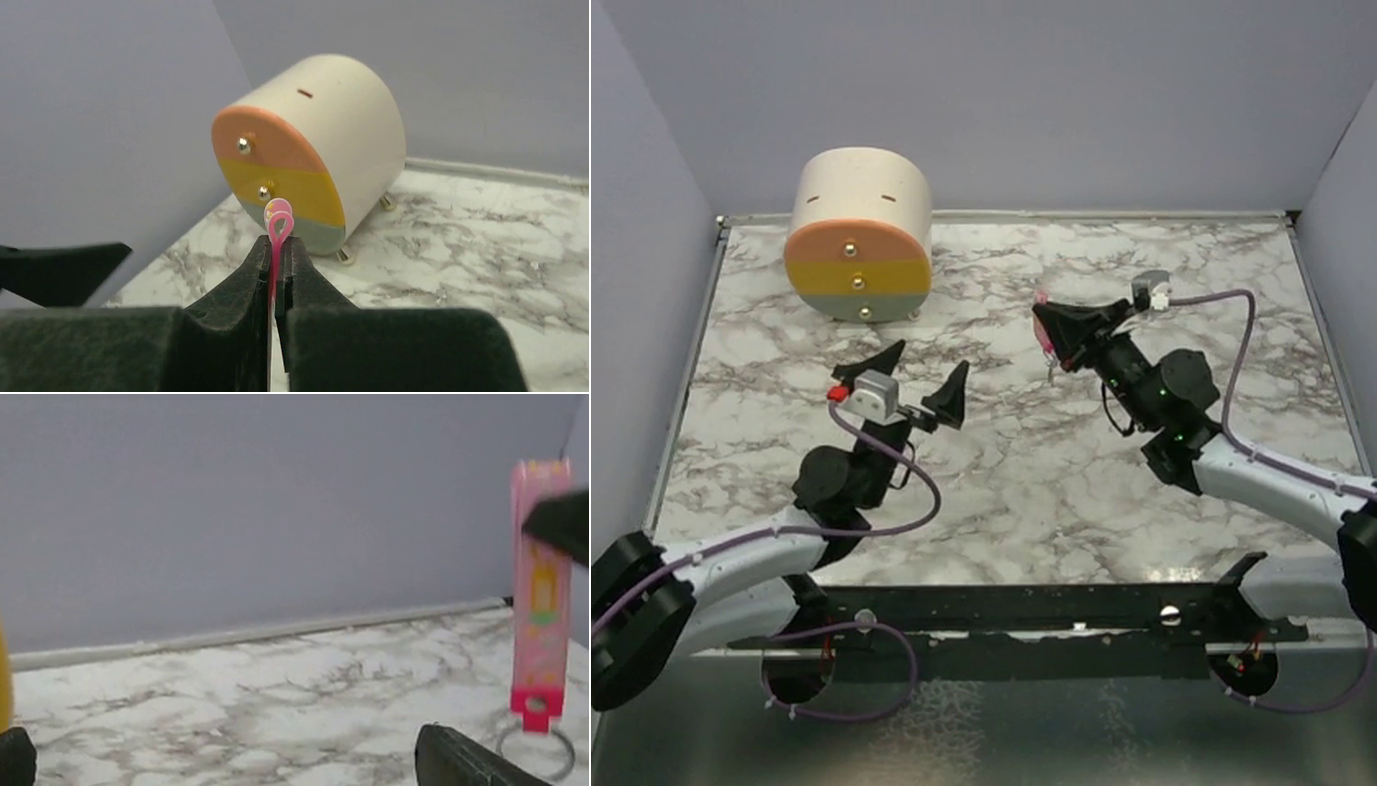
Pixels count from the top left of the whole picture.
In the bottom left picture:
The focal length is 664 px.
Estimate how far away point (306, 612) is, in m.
0.81
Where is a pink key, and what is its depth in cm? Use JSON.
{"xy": [539, 592], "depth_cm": 23.2}
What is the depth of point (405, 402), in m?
0.73
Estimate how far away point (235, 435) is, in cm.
65.8
